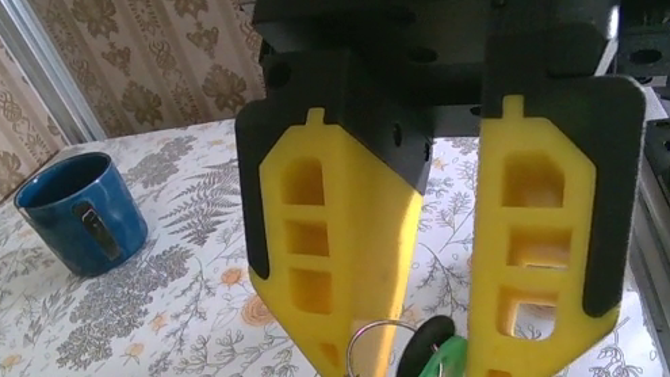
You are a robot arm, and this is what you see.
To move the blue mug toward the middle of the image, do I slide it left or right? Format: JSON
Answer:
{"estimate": "right"}
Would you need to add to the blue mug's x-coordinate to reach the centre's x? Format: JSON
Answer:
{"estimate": "yes"}
